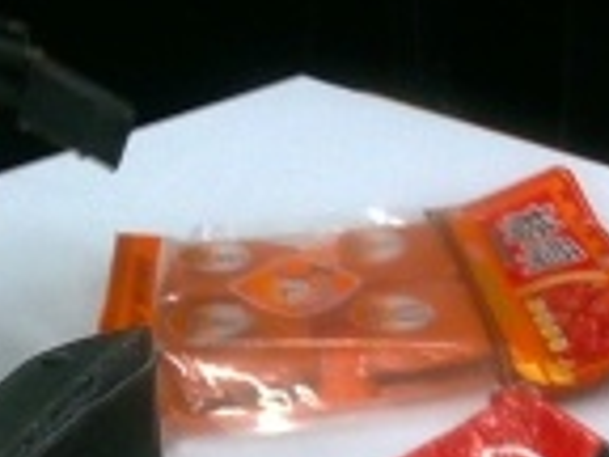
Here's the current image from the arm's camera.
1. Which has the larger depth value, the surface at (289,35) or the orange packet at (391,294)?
The surface at (289,35).
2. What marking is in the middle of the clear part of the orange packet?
There is an orange diamond-like shape with a pale outline.
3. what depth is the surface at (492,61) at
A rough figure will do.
Approximately 66 inches.
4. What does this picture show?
A shiny orange packet with a clear middle lies on a white surface beside part of a red packet, with dark gripper fingers at the left edge and a black background.
